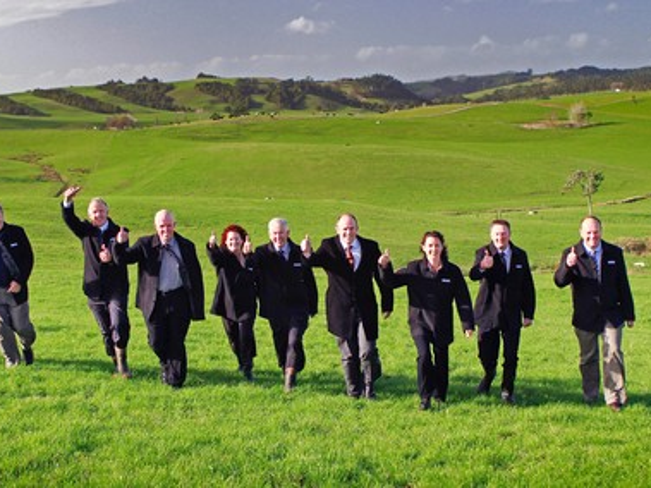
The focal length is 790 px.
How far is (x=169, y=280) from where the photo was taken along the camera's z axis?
490 inches

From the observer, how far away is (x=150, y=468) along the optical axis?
27.3 ft

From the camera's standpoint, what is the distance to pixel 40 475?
26.4 feet

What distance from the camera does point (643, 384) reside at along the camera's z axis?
13333 millimetres

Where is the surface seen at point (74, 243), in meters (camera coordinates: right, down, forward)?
(-11.95, -0.04, 37.09)

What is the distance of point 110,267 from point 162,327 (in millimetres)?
1511

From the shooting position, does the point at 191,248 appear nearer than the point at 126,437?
No

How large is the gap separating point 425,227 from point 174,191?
32.1 meters

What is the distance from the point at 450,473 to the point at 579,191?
66978mm

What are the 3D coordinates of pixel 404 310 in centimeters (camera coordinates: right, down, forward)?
(237, 199, 2373)

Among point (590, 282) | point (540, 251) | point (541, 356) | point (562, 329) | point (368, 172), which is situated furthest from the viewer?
point (368, 172)

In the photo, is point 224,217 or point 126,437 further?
point 224,217

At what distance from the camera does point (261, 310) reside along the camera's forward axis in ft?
42.7

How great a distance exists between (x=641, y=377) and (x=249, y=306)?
7.00 m

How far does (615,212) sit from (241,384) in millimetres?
51065

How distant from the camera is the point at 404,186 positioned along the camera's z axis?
72999mm

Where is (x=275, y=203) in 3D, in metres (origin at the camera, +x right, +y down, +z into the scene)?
(-3.16, -2.55, 49.64)

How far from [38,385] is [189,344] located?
486 cm

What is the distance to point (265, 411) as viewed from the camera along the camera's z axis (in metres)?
10.7

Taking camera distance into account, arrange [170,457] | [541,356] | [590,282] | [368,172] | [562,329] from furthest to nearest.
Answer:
[368,172] → [562,329] → [541,356] → [590,282] → [170,457]

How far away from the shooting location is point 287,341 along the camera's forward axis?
1274 centimetres

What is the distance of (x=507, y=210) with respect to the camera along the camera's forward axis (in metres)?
60.7

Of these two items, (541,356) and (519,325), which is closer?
(519,325)
